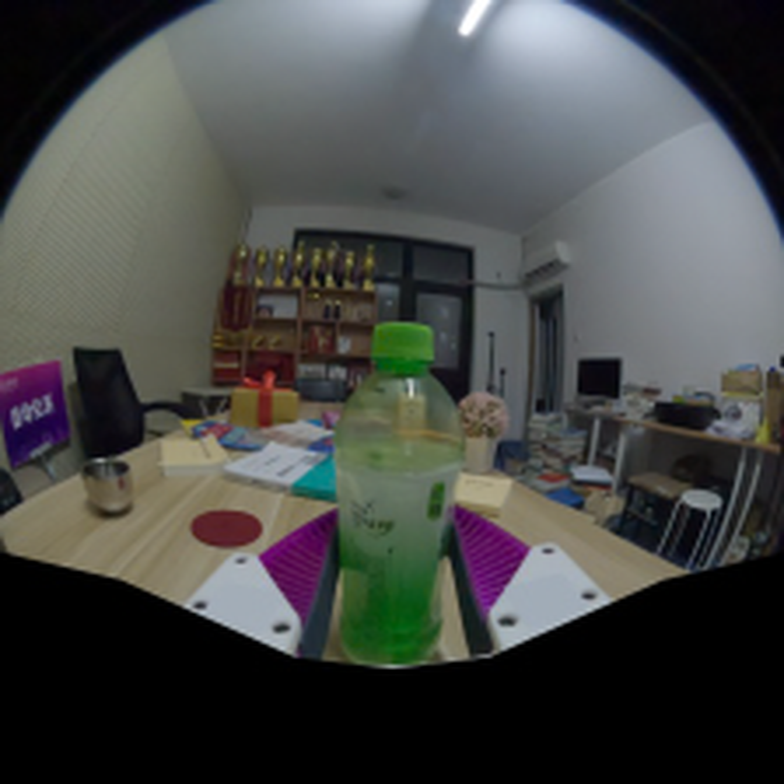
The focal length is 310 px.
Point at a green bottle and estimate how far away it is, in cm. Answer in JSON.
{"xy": [397, 491], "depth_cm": 10.0}
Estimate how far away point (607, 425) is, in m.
2.29
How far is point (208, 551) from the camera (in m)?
0.24
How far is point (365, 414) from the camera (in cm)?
10.6
